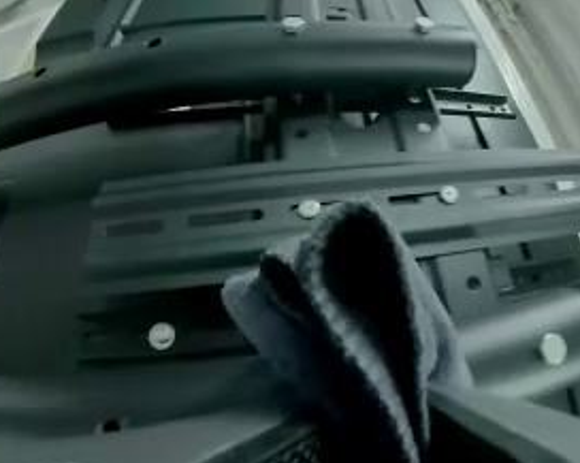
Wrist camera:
Prompt: Point to a folded cloth, then give the depth in m. It may not be in the frame, in which case answer "can't see it".
Response: (x=348, y=329), 0.074m

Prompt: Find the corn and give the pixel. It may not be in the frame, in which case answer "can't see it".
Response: can't see it

Prompt: How far away does the spot at (x=335, y=342) sit from the point where this was shot?
Response: 0.072m

